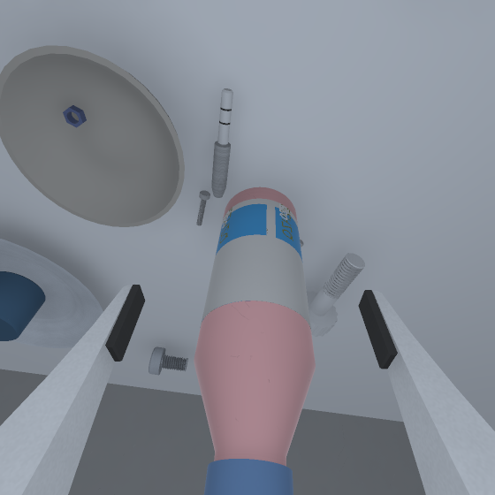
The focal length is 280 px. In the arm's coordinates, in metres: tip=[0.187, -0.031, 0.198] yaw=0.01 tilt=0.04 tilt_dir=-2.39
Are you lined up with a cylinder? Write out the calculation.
Cylinder: pixel (18, 304)
Where the gripper would land: (259, 153)
Offset right in the picture ≈ -0.210 m
Offset up in the picture ≈ -0.133 m
Picture right, in the arm's axes = (cos(yaw), sin(yaw)) = (cos(0.01), sin(0.01)) = (1.000, 0.010)
Picture up, in the arm's axes = (-sin(yaw), cos(yaw)) = (-0.010, 1.000)
Move = offset right × picture right + offset up × picture up = -0.210 × (1.000, 0.010) + (-0.133) × (-0.010, 1.000) = (-0.209, -0.135) m
New position = tip + move = (0.187, -0.031) + (-0.209, -0.135) = (-0.022, -0.166) m
Length of the move = √((-0.209)² + (-0.135)²) = 0.249 m
Lined up (within 0.02 m)? 0.249 ≥ 0.02, so no
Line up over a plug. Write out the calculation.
Plug: pixel (222, 146)
Where the gripper would land: (259, 153)
Offset right in the picture ≈ -0.022 m
Offset up in the picture ≈ 0.007 m
Picture right, in the arm's axes = (cos(yaw), sin(yaw)) = (cos(0.01), sin(0.01)) = (1.000, 0.010)
Picture up, in the arm's axes = (-sin(yaw), cos(yaw)) = (-0.010, 1.000)
Move = offset right × picture right + offset up × picture up = -0.022 × (1.000, 0.010) + 0.007 × (-0.010, 1.000) = (-0.022, 0.007) m
New position = tip + move = (0.187, -0.031) + (-0.022, 0.007) = (0.165, -0.024) m
Length of the move = √((-0.022)² + 0.007²) = 0.023 m
Lined up before moving (within 0.02 m)? 0.023 ≥ 0.02, so no
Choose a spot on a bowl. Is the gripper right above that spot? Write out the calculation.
Bowl: pixel (98, 153)
Where the gripper would land: (259, 153)
Offset right in the picture ≈ -0.103 m
Offset up in the picture ≈ -0.001 m
Picture right, in the arm's axes = (cos(yaw), sin(yaw)) = (cos(0.01), sin(0.01)) = (1.000, 0.010)
Picture up, in the arm's axes = (-sin(yaw), cos(yaw)) = (-0.010, 1.000)
Move = offset right × picture right + offset up × picture up = -0.103 × (1.000, 0.010) + (-0.001) × (-0.010, 1.000) = (-0.103, -0.002) m
New position = tip + move = (0.187, -0.031) + (-0.103, -0.002) = (0.084, -0.033) m
Length of the move = √((-0.103)² + (-0.002)²) = 0.103 m
Lined up (within 0.02 m)? 0.103 ≥ 0.02, so no
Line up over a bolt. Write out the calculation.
Bolt: pixel (202, 205)
Where the gripper would land: (259, 153)
Offset right in the picture ≈ -0.039 m
Offset up in the picture ≈ -0.038 m
Picture right, in the arm's axes = (cos(yaw), sin(yaw)) = (cos(0.01), sin(0.01)) = (1.000, 0.010)
Picture up, in the arm's axes = (-sin(yaw), cos(yaw)) = (-0.010, 1.000)
Move = offset right × picture right + offset up × picture up = -0.039 × (1.000, 0.010) + (-0.038) × (-0.010, 1.000) = (-0.039, -0.038) m
New position = tip + move = (0.187, -0.031) + (-0.039, -0.038) = (0.148, -0.069) m
Length of the move = √((-0.039)² + (-0.038)²) = 0.054 m
Lined up before moving (within 0.02 m)? 0.054 ≥ 0.02, so no
